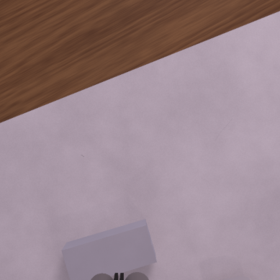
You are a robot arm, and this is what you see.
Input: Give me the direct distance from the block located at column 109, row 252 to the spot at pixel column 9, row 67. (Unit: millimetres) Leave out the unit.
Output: 155
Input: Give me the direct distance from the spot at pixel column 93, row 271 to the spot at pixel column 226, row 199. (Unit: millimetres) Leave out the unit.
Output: 111
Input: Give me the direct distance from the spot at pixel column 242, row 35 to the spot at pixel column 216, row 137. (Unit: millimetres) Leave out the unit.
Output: 81
